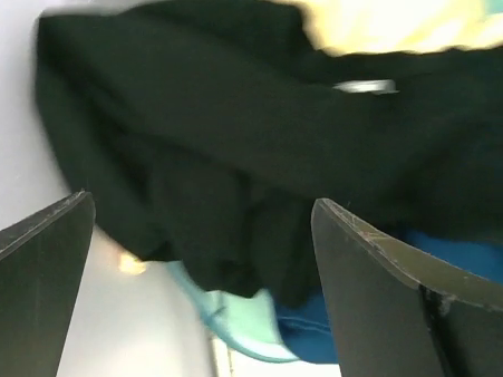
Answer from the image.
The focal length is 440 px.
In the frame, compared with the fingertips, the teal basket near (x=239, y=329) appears lower.
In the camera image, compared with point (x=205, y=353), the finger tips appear higher.
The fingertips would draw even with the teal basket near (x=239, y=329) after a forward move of 3.7 centimetres.
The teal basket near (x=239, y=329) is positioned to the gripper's right.
